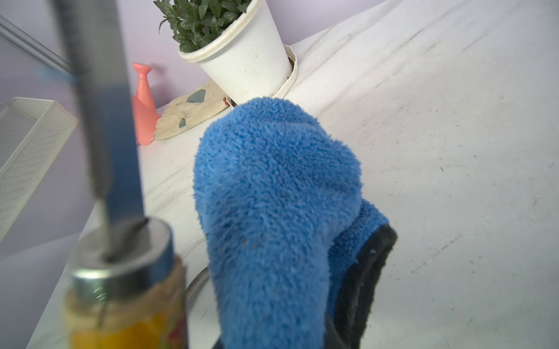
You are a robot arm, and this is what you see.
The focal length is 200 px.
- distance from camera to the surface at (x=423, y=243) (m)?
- 0.186 meters.
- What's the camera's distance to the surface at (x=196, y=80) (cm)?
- 56.7 centimeters.
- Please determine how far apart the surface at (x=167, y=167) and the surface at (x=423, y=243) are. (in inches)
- 18.9 inches.
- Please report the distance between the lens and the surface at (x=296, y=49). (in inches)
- 16.5 inches.
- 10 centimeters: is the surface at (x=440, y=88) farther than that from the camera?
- Yes.
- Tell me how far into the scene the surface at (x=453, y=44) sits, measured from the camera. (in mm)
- 259 millimeters.
